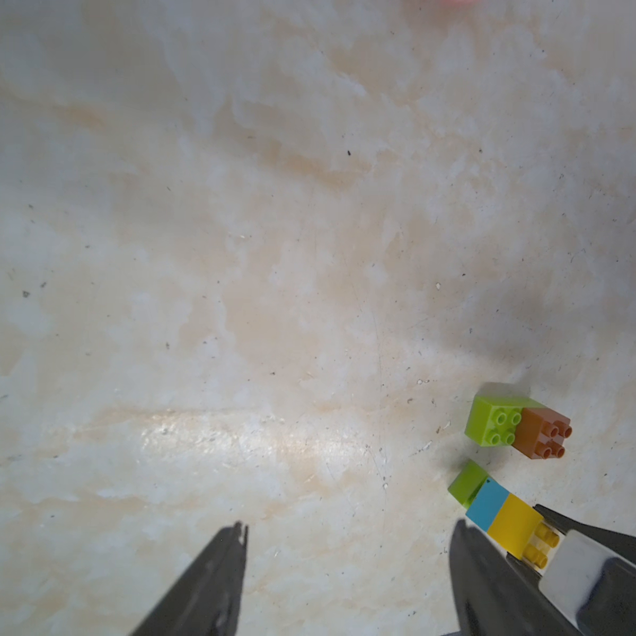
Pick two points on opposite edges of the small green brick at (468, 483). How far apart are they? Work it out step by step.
True size ≈ 3.2 cm
Opposite edges: (456, 500), (481, 468)
Apparent size = √((481 - 456)² + (500 - 468)²) = 41 px
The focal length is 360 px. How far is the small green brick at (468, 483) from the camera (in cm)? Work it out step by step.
Depth = focal length × true size / apparent size = 360 × 3.2 / 41 = 28.1 cm
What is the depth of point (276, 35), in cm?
16.6
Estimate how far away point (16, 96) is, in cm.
13.8
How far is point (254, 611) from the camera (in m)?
0.250
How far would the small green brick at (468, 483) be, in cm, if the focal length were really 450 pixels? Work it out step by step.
Depth = focal length × true size / apparent size = 450 × 3.2 / 41 = 35.1 cm
